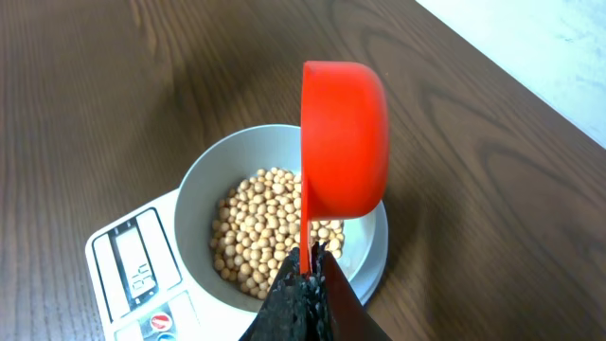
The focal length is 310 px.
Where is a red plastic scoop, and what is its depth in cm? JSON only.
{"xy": [344, 107], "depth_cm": 9.7}
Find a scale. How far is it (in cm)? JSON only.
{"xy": [154, 304], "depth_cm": 21.5}
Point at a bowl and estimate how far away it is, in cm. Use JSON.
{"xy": [263, 146], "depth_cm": 22.0}
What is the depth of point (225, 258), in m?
0.204
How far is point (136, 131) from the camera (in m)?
0.311
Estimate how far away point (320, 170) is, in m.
0.096
